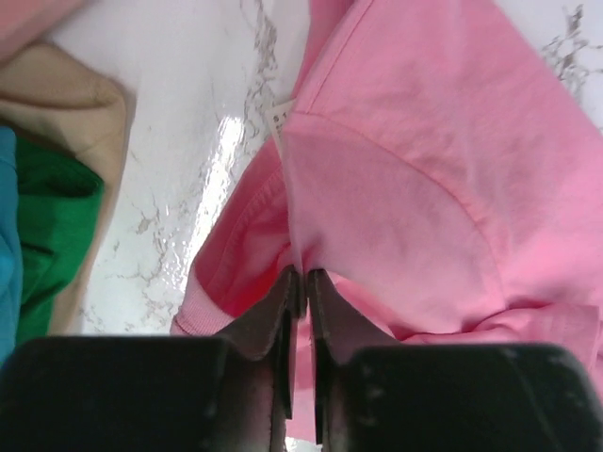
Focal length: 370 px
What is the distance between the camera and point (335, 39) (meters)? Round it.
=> 0.18 meters
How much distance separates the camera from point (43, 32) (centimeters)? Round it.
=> 18 centimeters
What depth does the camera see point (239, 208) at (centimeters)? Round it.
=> 19 centimeters
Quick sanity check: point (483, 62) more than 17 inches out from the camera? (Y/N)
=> N
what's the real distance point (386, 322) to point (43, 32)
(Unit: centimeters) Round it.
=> 24 centimeters
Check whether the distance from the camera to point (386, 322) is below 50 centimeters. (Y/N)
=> Y
